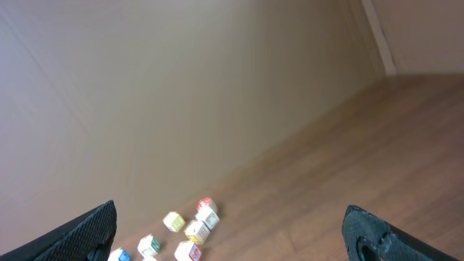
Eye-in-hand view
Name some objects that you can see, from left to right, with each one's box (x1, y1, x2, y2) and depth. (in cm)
1. white toy block: [138, 234, 160, 259]; 50.0 cm
2. white toy block: [163, 212, 185, 232]; 53.9 cm
3. white toy block: [185, 220, 210, 244]; 44.7 cm
4. white toy block: [195, 207, 220, 231]; 47.6 cm
5. white toy block: [197, 197, 218, 212]; 52.0 cm

